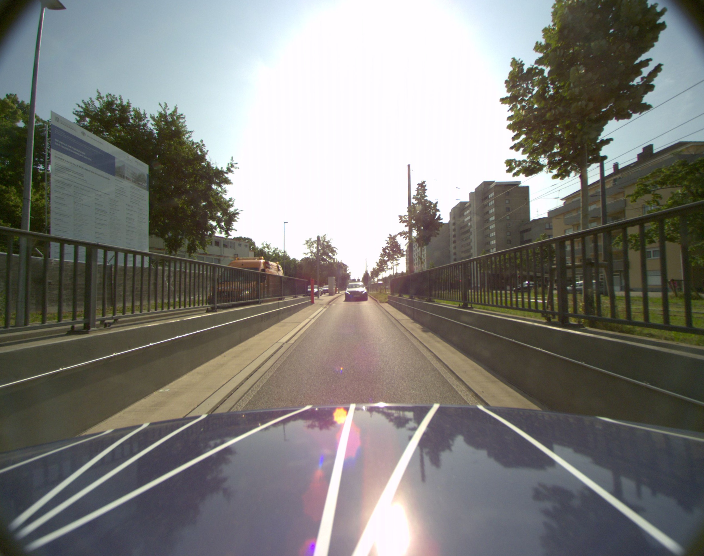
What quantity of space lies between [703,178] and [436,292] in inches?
1298

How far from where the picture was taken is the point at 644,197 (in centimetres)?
3062

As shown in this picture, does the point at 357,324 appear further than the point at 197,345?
Yes

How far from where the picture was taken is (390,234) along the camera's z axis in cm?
2392

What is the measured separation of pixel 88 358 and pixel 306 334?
5.45 m

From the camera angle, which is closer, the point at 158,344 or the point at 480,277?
the point at 158,344

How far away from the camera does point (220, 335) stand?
5.12 m

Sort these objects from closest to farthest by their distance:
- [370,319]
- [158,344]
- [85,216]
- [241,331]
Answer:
[158,344] < [241,331] < [370,319] < [85,216]

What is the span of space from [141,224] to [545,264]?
20.2m

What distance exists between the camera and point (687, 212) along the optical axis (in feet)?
43.1

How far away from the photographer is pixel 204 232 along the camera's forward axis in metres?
24.8

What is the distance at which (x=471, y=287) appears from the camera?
16.1ft

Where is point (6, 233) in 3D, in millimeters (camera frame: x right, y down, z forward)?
(-31527, -4262, 22452)

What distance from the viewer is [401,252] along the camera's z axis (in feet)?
77.8

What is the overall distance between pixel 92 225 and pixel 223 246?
24.9m

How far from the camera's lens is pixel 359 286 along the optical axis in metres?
22.4

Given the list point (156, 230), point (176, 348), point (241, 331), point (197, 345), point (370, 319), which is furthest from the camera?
point (156, 230)

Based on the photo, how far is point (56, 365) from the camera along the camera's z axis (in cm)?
229

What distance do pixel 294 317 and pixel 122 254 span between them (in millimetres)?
11448

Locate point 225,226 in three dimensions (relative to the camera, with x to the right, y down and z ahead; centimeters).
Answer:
(-1401, -595, 2709)

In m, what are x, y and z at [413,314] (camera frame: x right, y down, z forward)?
(2.16, 1.21, 8.84)

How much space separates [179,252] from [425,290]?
33722 millimetres
